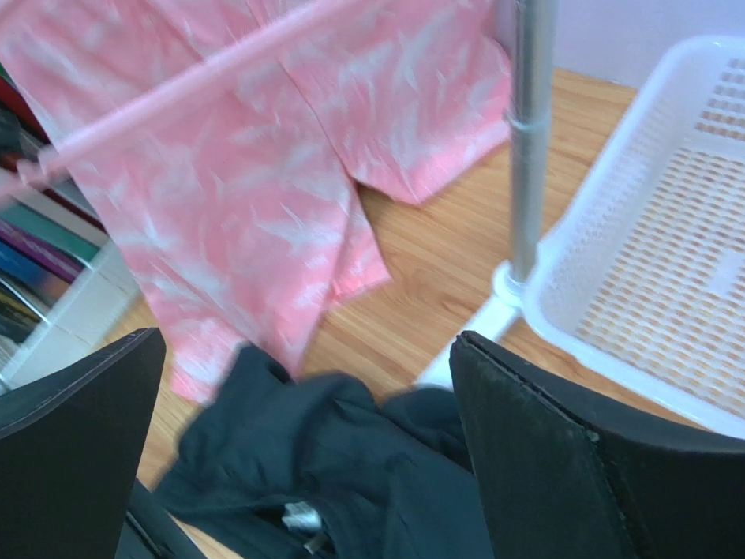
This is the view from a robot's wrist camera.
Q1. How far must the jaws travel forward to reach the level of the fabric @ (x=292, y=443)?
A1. 10cm

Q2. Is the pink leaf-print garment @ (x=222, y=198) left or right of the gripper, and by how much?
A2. 8cm to the left

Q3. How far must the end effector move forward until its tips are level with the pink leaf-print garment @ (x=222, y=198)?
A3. 31cm

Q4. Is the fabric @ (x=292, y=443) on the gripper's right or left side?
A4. Left

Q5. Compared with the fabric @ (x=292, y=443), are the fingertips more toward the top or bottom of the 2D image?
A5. Top

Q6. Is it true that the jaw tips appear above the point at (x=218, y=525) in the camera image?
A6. Yes

